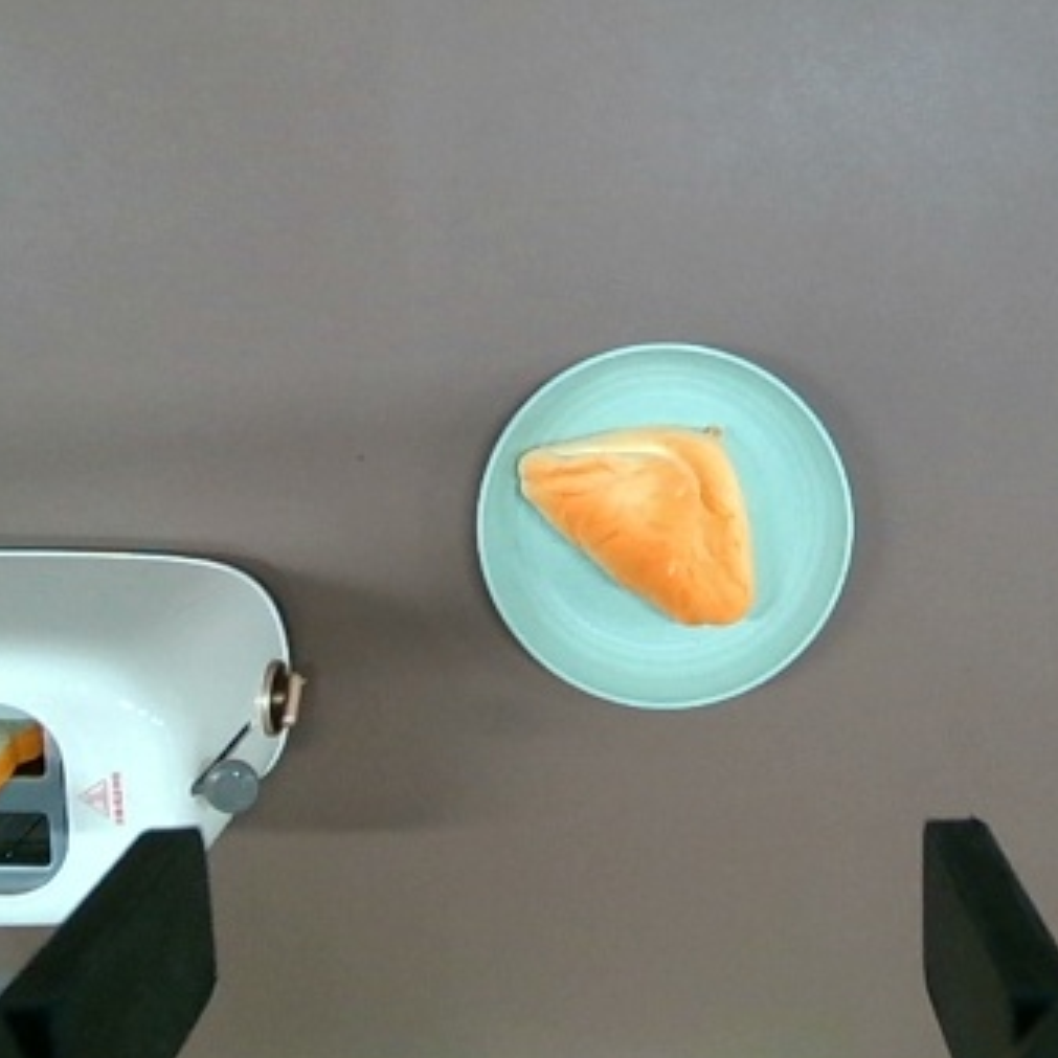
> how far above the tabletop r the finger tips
About 0.507 m
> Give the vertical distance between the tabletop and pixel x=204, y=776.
About 0.144 m
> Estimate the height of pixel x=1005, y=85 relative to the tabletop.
About 0.000 m
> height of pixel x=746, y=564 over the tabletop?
About 0.021 m
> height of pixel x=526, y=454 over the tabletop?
About 0.017 m
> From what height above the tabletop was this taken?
About 0.653 m
